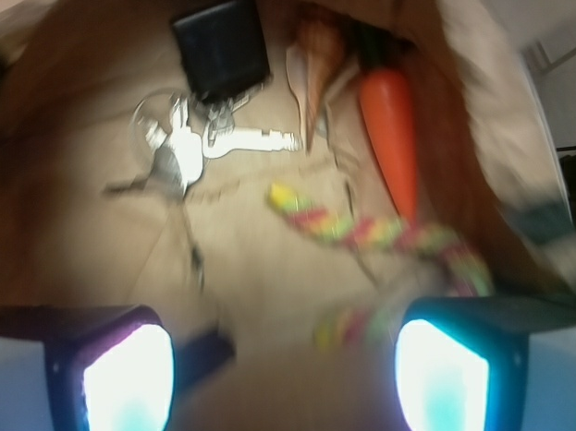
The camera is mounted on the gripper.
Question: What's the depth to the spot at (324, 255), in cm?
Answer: Close to 20.9 cm.

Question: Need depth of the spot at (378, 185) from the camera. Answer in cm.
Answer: Roughly 21.0 cm from the viewpoint.

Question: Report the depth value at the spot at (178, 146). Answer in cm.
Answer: Estimated at 19.6 cm.

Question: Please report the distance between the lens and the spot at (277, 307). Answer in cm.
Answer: Estimated at 20.5 cm.

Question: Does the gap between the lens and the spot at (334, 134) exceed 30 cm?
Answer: No.

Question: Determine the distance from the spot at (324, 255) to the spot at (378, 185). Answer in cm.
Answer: 6.0 cm

